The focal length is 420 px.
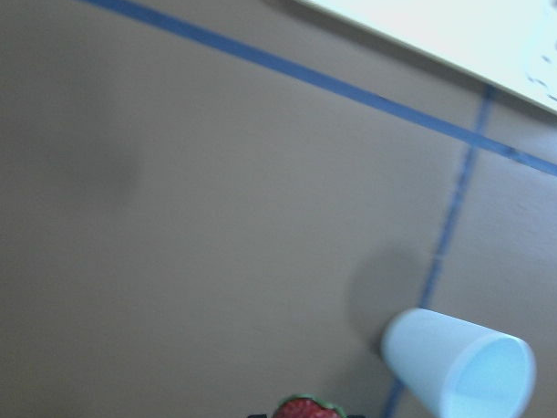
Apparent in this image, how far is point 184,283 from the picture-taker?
28.0 cm

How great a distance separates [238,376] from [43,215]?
0.168 metres

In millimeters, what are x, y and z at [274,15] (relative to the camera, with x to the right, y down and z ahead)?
(-2, -127, 280)

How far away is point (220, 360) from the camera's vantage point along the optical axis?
29.6 cm

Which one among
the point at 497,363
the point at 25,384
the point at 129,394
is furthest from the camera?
the point at 497,363

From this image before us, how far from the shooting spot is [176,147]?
267 mm

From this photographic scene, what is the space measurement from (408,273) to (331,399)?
11.8 cm

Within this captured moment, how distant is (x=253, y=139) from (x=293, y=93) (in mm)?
43

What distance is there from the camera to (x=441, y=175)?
347mm

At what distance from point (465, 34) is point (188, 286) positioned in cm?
28.6

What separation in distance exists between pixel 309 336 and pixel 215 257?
0.320 feet

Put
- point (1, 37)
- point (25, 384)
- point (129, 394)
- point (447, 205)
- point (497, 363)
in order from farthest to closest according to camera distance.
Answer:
point (447, 205)
point (497, 363)
point (129, 394)
point (25, 384)
point (1, 37)

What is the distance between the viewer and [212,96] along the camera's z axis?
0.890 ft

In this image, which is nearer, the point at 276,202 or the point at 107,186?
the point at 107,186

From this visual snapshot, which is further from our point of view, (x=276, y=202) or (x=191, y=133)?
(x=276, y=202)

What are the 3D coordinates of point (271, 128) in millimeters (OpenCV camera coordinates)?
(-5, -55, 288)

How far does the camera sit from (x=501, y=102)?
36.1cm

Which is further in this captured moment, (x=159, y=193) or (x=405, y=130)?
(x=405, y=130)

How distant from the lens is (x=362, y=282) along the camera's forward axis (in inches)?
13.03

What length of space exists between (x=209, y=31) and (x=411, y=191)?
0.192 meters

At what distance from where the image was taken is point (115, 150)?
0.832ft

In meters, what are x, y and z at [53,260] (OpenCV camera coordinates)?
(-0.132, 0.030, 0.249)

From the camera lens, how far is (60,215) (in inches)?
9.73
